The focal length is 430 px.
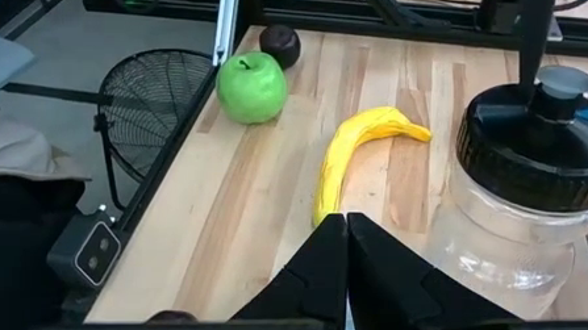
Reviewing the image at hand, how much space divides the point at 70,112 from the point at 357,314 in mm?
2010

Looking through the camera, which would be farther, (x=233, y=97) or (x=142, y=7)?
(x=142, y=7)

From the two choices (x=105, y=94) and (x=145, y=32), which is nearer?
(x=105, y=94)

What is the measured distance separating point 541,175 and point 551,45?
1.694 feet

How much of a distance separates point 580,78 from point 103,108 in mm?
1289

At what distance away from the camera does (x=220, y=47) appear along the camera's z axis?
0.588 metres

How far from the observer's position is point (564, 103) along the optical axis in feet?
0.510

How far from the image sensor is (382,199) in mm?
425

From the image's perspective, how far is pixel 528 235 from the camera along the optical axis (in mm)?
175

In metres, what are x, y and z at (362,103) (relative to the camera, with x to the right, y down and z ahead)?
(0.084, -0.076, 0.525)

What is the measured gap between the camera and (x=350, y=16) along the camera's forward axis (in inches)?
24.83

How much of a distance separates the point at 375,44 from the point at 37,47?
218.1 cm

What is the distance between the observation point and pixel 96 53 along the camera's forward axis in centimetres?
215.8

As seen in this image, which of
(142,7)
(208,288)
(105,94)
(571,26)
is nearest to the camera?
(208,288)

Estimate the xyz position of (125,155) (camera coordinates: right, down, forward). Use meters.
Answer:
(-0.519, -0.028, 1.345)

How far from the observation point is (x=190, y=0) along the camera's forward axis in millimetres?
692

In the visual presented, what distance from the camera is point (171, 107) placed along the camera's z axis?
1.187 meters

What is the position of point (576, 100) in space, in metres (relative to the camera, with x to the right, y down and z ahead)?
(0.107, -0.024, 0.157)

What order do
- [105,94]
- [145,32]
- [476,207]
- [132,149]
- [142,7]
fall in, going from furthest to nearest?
[145,32]
[132,149]
[105,94]
[142,7]
[476,207]

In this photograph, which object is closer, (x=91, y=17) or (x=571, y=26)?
(x=571, y=26)

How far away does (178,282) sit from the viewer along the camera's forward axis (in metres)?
0.377

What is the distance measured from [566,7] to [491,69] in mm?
186

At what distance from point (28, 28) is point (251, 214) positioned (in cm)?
251.7
